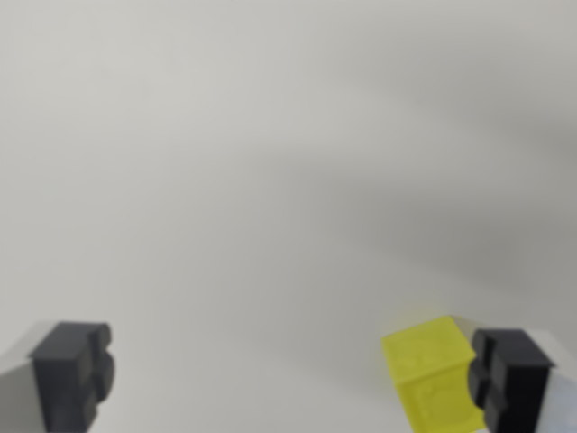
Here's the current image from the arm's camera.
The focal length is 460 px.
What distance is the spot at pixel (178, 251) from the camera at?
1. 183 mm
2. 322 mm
2

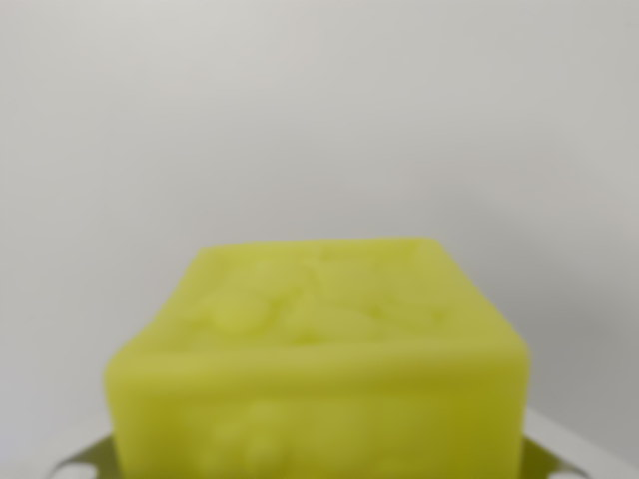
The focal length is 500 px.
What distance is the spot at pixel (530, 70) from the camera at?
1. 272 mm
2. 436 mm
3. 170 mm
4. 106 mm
1

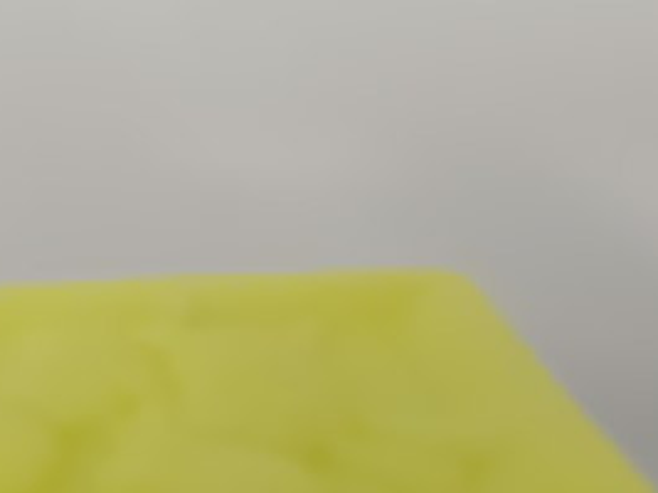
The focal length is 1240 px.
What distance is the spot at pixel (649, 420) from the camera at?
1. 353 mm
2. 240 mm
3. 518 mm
2

